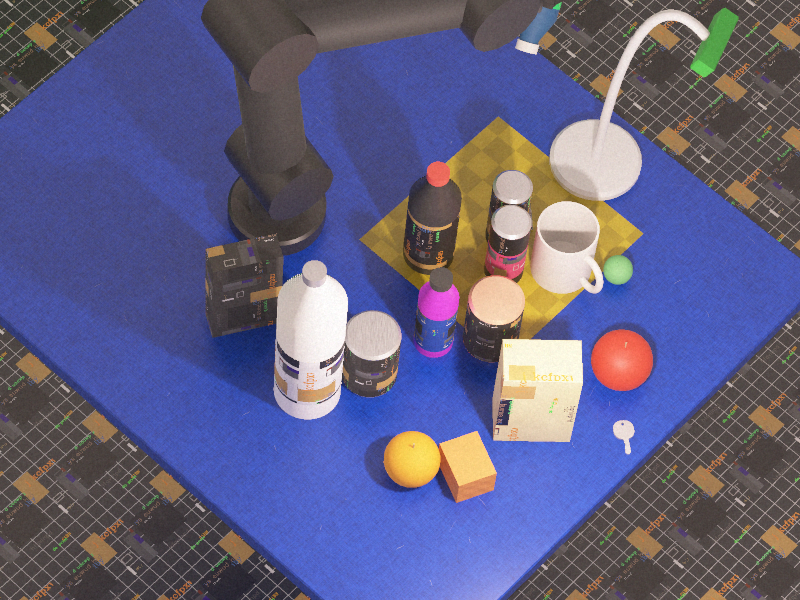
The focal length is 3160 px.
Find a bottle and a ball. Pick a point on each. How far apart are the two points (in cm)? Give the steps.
Bottle: pixel (436, 314), depth ≈ 408.0 cm
Ball: pixel (618, 269), depth ≈ 421.9 cm
Difference across the image ≈ 25.2 cm
Depth difference = 421.9 - 408.0 = 13.9 cm
Straight-line distance = sqrt(difference across the image^2 + depth difference^2) = sqrt(25.2^2 + 13.9^2) = 28.8 cm
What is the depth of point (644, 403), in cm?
416.4
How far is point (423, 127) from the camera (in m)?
4.358
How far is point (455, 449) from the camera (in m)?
4.060
